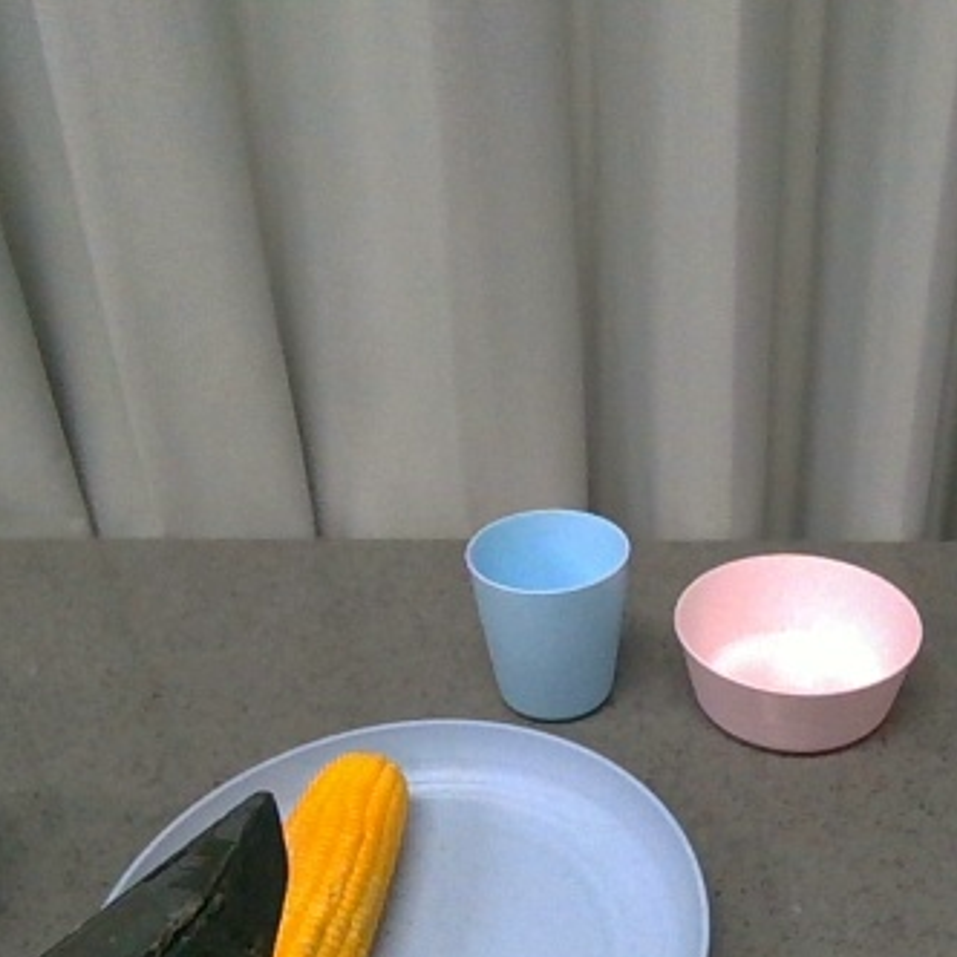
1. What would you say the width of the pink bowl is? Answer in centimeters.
roughly 11.3 centimetres
